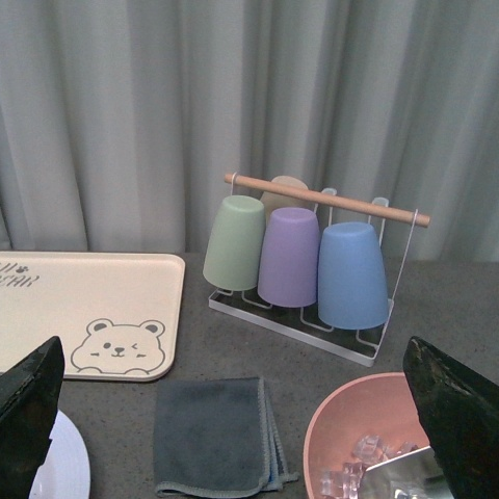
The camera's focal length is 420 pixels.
[request] How distant is the pink bowl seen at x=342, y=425 from the gripper fingertips?
[reply] Close to 306 millimeters.
[request] How distant is the plate seen at x=62, y=477 from the gripper fingertips?
[reply] Close to 331 millimeters.
